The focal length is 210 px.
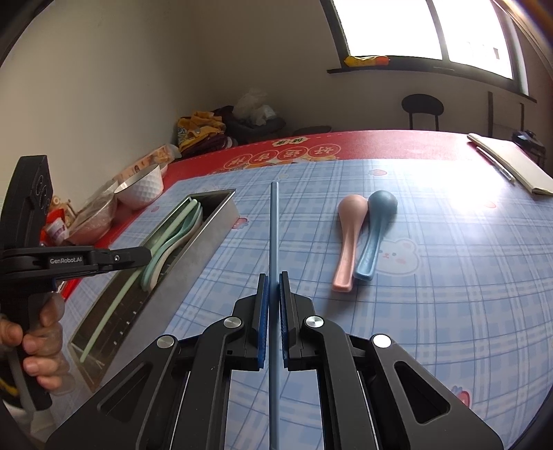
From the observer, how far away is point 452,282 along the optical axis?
0.127 metres

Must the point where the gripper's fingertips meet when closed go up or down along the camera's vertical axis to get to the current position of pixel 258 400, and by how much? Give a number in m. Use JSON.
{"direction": "down", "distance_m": 0.077}

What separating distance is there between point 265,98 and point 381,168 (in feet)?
3.131

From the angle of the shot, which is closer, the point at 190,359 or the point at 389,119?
the point at 190,359

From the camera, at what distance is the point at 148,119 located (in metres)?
0.807

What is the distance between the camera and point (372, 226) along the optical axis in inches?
7.73

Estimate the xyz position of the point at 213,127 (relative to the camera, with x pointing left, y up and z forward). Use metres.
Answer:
(0.296, 0.508, 0.946)

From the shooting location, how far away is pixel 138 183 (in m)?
0.423

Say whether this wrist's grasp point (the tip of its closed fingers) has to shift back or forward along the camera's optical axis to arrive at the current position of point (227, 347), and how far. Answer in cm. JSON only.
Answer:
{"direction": "back", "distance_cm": 6.1}

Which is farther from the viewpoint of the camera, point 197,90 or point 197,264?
point 197,90

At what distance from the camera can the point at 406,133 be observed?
1.343 ft

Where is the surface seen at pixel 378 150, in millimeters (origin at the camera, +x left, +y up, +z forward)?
(-205, 153, 356)

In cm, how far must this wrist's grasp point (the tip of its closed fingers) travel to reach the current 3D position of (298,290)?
5.4

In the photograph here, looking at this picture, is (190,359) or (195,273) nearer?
(190,359)

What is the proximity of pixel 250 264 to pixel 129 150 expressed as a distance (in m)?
0.898

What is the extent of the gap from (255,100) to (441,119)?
104.9 centimetres

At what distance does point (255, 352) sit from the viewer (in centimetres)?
6.7

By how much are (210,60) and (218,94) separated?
269 mm

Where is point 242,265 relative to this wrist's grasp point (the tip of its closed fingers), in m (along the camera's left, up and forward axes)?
(0.033, 0.000, 0.090)

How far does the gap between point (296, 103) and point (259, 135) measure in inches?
13.50

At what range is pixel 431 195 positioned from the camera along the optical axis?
21.7cm

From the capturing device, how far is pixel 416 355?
0.101 m

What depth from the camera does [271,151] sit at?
49.7 centimetres

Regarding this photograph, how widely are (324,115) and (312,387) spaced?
1264 mm

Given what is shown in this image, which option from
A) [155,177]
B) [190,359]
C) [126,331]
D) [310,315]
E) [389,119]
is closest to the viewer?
[190,359]

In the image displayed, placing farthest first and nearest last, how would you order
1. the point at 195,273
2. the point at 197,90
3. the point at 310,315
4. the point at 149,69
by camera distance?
the point at 197,90 → the point at 149,69 → the point at 195,273 → the point at 310,315

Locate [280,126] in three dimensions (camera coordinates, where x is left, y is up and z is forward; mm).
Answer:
(-43, 554, 1051)
